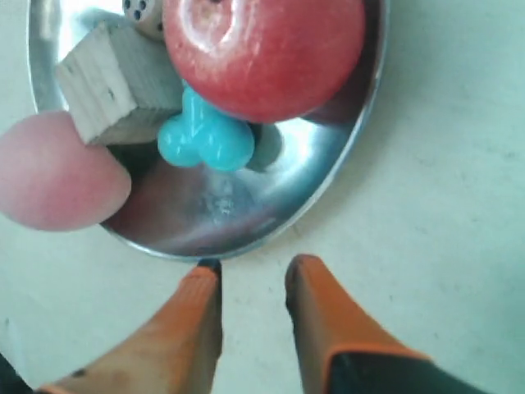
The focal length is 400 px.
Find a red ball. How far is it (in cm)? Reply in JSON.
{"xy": [267, 61], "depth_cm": 14.7}
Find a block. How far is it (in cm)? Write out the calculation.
Location: (119, 81)
Opposite edges: (96, 26), (144, 141)
Apparent size = sqrt((144 - 96)^2 + (141 - 26)^2) = 125 px
True size ≈ 6.7 cm
Depth = focal length * true size / apparent size = 400 * 6.7 / 125 = 21.4 cm
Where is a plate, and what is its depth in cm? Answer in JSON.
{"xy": [199, 213], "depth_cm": 25.5}
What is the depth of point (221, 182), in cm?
24.7
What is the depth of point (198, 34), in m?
0.15
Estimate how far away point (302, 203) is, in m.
0.20
